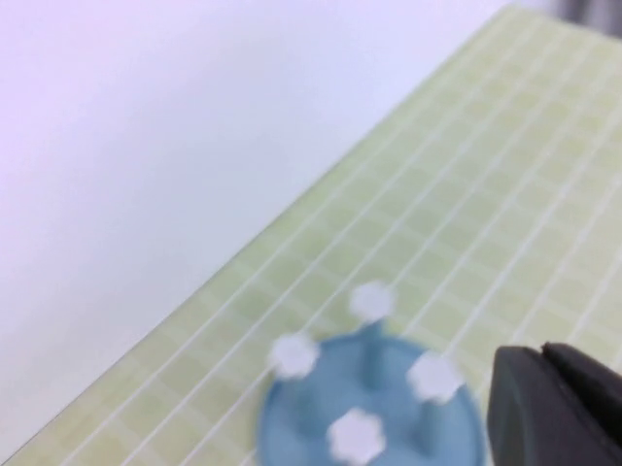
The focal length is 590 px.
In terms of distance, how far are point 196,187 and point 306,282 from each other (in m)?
0.13

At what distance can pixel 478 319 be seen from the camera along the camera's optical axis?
487mm

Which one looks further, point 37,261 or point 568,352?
point 37,261

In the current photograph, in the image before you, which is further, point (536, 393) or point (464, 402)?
point (464, 402)

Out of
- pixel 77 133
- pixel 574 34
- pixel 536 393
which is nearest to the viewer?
pixel 536 393

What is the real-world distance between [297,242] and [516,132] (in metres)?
0.27

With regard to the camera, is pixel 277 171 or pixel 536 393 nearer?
pixel 536 393

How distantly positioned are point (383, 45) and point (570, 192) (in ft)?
0.76

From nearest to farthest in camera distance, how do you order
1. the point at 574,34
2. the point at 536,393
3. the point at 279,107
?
the point at 536,393
the point at 279,107
the point at 574,34

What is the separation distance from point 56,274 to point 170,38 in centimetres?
17.3

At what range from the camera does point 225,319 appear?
0.51 m

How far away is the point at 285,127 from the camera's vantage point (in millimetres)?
517

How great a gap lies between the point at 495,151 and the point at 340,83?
0.615 ft

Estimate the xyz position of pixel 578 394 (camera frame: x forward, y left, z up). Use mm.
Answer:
(96, -43, -25)

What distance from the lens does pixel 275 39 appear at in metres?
0.46

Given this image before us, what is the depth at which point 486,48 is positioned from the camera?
0.75m

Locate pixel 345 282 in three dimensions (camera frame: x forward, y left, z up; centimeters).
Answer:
(52.5, -2.9, -3.9)

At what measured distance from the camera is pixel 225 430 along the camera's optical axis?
0.44 meters

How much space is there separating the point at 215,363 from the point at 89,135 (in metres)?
0.21

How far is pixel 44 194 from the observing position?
0.36m

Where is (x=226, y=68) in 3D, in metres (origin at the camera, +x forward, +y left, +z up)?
(0.431, 0.063, 0.124)

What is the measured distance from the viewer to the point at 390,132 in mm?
662

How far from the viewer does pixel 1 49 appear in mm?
302
